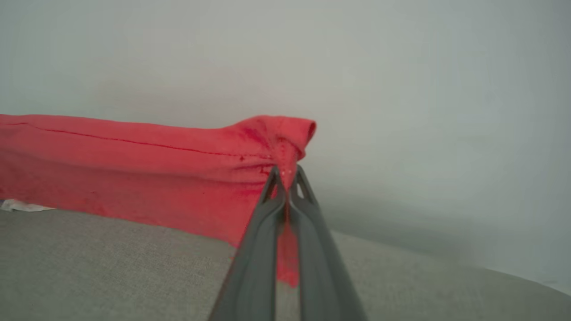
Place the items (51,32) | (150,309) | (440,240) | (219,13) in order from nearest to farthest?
1. (150,309)
2. (219,13)
3. (51,32)
4. (440,240)

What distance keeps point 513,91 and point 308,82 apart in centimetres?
22.2

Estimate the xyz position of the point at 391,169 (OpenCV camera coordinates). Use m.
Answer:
(0.166, 0.019, 0.334)

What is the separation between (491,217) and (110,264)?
0.537 m

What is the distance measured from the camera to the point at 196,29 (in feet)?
0.834

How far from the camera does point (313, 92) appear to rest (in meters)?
0.275

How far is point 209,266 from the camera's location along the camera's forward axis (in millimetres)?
212

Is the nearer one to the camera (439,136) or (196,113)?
(439,136)

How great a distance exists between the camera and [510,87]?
21.8cm

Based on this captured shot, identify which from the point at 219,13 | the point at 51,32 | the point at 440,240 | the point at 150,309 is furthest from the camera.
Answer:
the point at 440,240

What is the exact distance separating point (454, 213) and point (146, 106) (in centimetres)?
54.9

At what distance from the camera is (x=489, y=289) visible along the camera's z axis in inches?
8.61

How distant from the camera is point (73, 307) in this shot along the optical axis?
6.97 inches

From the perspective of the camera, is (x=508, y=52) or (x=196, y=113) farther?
(x=196, y=113)

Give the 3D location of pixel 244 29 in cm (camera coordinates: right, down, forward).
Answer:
(-4.4, -14.3, 24.2)

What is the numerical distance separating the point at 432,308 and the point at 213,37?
369mm

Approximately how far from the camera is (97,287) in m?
0.191

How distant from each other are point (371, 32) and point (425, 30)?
0.164 feet

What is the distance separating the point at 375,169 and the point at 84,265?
1.235ft

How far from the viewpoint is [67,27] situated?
0.952 feet

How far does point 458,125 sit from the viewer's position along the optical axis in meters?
0.260

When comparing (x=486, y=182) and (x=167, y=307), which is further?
(x=486, y=182)

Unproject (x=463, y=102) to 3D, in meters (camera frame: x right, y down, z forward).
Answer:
(0.204, -0.062, 0.240)
